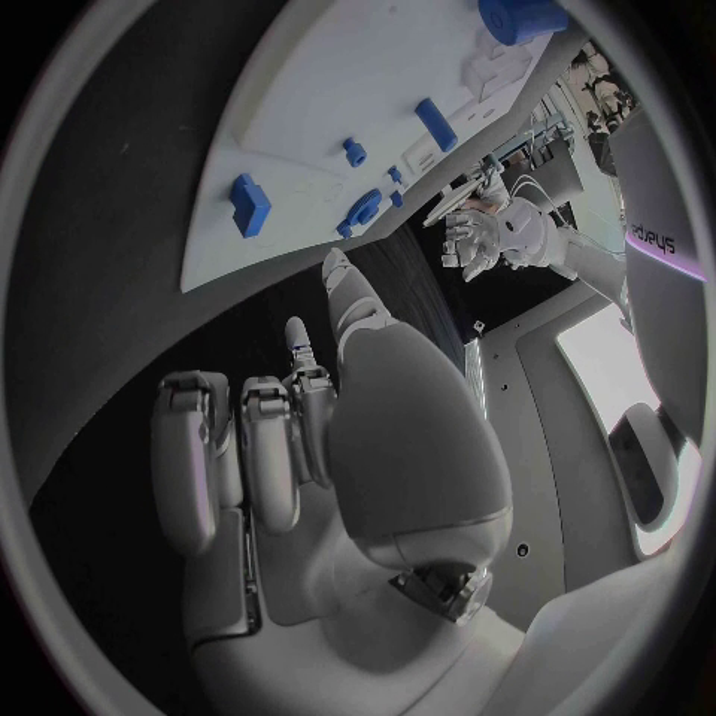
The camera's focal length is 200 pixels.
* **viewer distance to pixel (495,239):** 30.1 cm
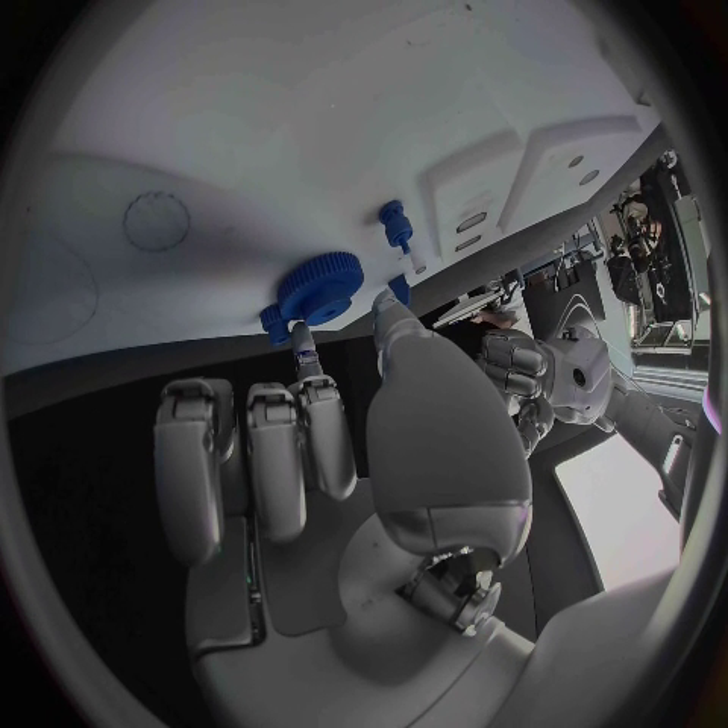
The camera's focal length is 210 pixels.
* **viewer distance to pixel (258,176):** 4.9 cm
